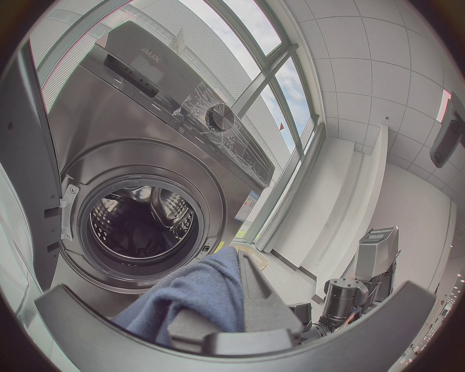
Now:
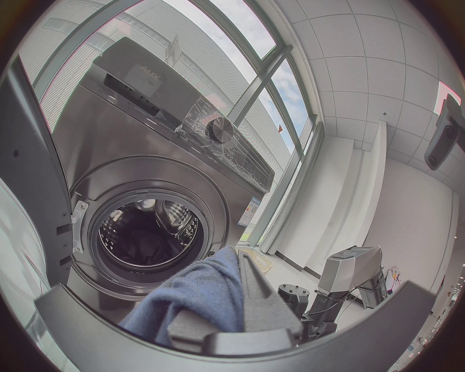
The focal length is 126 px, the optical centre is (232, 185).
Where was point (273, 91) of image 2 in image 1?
[276, 88]
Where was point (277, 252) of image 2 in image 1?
[272, 250]
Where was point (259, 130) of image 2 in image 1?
[260, 127]
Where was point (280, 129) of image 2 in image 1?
[281, 127]
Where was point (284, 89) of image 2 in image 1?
[287, 87]
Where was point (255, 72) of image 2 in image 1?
[259, 68]
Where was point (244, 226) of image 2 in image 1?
[241, 221]
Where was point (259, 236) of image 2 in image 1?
[255, 233]
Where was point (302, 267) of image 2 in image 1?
[297, 267]
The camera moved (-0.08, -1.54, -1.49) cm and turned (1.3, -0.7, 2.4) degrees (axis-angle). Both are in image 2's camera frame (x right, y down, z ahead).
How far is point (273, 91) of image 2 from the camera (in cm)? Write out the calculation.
Same point in image 1: (276, 88)
Lens distortion: too large to triangulate
Depth ≈ 127.5 cm
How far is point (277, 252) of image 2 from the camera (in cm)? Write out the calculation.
Same point in image 1: (272, 250)
Lens distortion: too large to triangulate
Depth ≈ 226.3 cm
